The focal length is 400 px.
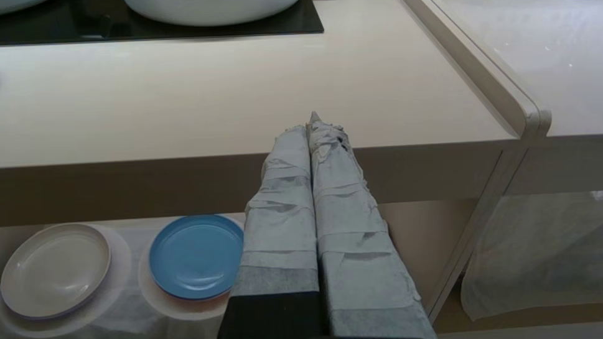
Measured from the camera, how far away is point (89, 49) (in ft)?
1.77

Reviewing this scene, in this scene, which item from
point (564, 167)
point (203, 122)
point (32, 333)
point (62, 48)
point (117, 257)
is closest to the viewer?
point (203, 122)

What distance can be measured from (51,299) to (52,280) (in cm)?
4.2

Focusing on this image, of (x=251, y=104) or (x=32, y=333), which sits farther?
(x=32, y=333)

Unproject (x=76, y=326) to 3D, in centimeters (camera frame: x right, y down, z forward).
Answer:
(-38.9, 27.0, 66.8)

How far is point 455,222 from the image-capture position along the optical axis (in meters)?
0.57

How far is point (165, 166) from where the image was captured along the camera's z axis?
38.7 centimetres

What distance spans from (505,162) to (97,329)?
67.8 centimetres

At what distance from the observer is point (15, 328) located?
65.9 centimetres

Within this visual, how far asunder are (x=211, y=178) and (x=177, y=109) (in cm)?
9.7

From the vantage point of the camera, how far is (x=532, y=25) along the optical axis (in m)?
0.65

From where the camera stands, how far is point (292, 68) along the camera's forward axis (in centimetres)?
51.4

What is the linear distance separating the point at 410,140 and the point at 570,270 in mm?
620

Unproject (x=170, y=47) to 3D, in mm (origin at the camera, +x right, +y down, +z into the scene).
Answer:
(-186, -173, 548)

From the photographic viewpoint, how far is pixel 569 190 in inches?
19.98

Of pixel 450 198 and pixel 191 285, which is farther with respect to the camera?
pixel 191 285

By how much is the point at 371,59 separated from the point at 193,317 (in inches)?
20.32

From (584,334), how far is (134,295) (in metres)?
0.88

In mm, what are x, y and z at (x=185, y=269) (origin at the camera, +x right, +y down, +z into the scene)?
(-223, 191, 754)

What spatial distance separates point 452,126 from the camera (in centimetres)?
43.6

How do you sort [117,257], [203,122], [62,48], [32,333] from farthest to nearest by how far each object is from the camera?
[117,257]
[32,333]
[62,48]
[203,122]

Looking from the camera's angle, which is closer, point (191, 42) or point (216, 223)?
point (191, 42)

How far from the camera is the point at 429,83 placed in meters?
0.50
